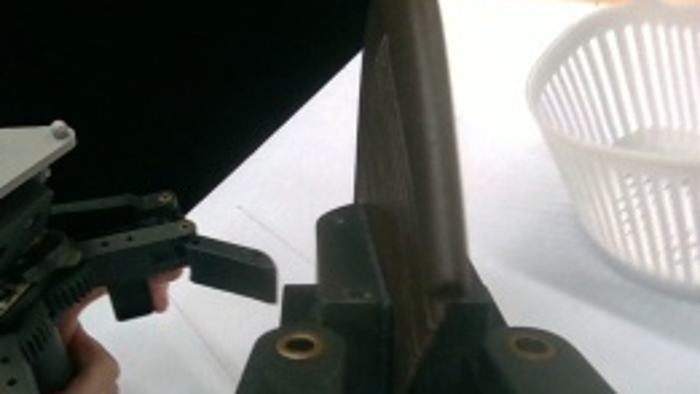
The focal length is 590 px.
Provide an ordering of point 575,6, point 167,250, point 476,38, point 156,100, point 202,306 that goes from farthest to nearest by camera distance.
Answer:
point 156,100 > point 476,38 > point 575,6 > point 202,306 > point 167,250

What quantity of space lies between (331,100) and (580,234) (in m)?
0.296

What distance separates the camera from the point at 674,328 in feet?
0.888

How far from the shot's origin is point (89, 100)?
3.270 feet

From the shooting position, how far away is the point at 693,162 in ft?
0.698

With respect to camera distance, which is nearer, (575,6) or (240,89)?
(575,6)

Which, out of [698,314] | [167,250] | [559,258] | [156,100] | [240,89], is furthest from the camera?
[240,89]

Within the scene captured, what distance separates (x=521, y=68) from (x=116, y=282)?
34.1cm

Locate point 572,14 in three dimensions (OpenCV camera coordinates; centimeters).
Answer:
(17.3, -14.2, 47.0)

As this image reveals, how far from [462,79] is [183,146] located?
2.523ft

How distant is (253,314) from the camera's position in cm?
40.9

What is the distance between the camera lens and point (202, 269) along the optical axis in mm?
247

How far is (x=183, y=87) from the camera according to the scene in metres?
1.098

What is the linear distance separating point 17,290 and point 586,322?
10.11 inches

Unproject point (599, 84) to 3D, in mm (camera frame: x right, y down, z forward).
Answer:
(132, -60, 319)

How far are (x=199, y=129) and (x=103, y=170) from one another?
200 millimetres

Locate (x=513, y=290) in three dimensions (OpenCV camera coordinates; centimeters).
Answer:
(9.0, 5.2, 32.4)

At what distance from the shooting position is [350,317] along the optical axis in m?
0.080

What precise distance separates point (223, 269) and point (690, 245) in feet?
0.646

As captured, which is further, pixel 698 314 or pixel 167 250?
pixel 698 314

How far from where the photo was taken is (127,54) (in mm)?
1017

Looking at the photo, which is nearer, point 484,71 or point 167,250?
point 167,250

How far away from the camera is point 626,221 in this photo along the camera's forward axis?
26.7cm
